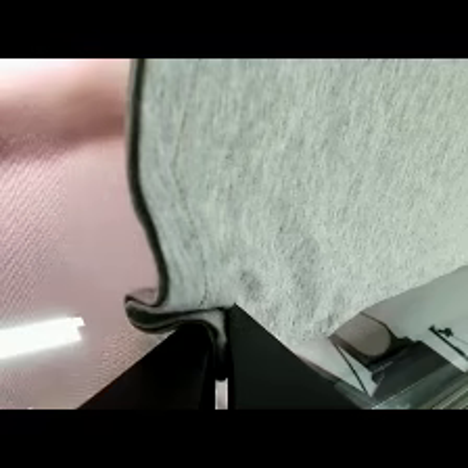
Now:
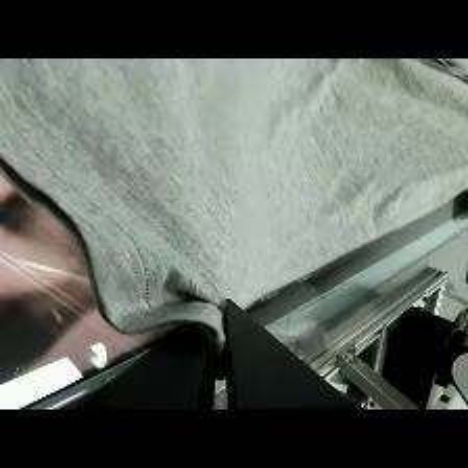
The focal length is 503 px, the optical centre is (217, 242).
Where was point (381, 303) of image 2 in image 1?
out of view
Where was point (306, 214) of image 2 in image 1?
out of view
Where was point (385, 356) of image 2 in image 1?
out of view
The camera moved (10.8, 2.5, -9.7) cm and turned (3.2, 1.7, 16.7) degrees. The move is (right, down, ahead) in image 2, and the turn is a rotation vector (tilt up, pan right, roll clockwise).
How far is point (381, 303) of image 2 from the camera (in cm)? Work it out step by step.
Match in image 1: out of view, so can't triangulate
Depth by eye ≈ 72.6 cm
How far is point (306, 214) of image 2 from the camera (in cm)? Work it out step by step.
Match in image 1: out of view, so can't triangulate
Depth by eye ≈ 49.0 cm
